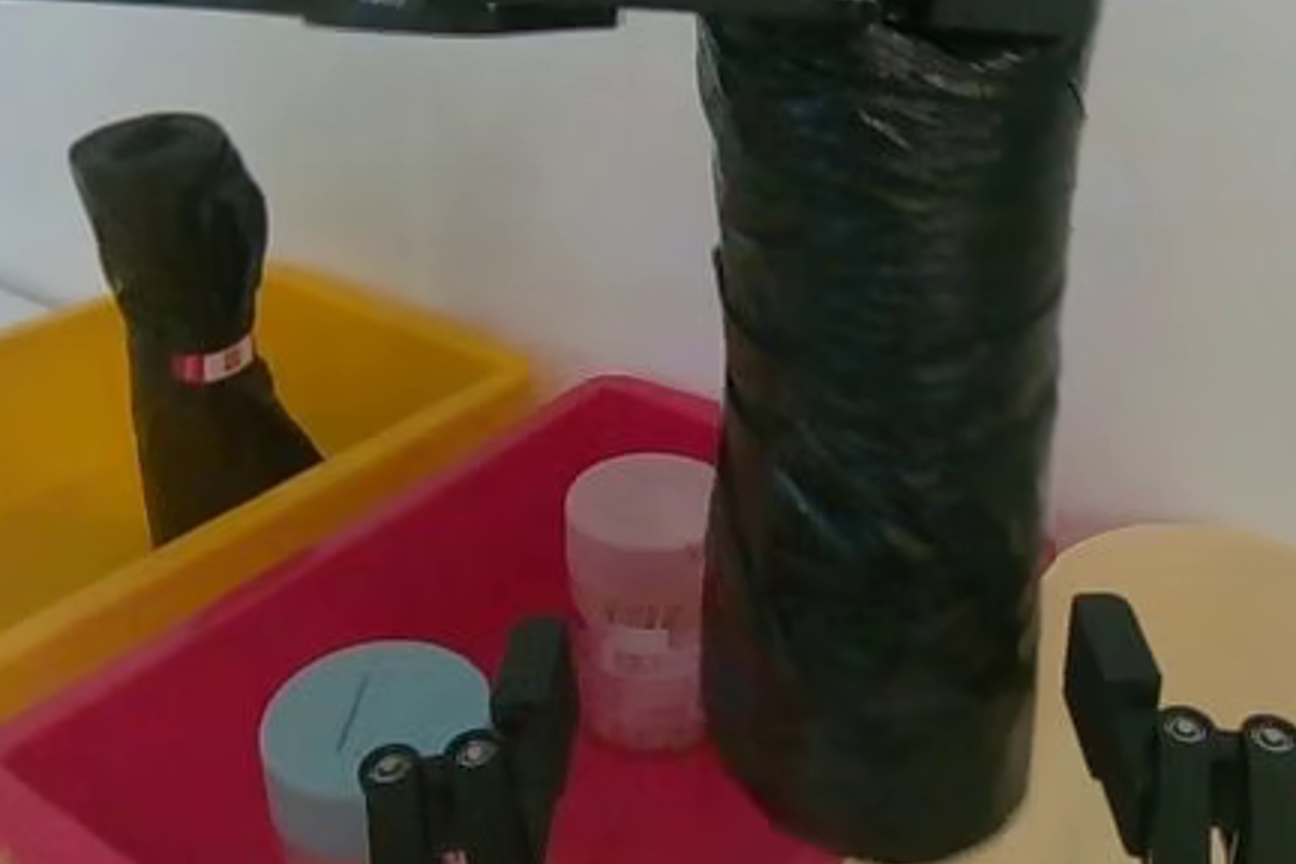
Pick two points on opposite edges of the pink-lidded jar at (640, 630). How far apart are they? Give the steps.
Actual size ≈ 9.0 cm
Endpoints: (640, 454), (640, 748)
Size in pixels = 748 - 454 = 294 px
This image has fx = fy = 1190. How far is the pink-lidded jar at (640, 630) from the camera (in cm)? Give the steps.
Distance from the camera = focal length * actual size / size in pixels = 1190 * 9.0 / 294 = 36.4 cm
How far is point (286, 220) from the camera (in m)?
0.508
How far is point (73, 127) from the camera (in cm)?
55.8
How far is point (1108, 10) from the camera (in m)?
0.317
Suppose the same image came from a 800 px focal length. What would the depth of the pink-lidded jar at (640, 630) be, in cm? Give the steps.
Distance from the camera = focal length * actual size / size in pixels = 800 * 9.0 / 294 = 24.5 cm
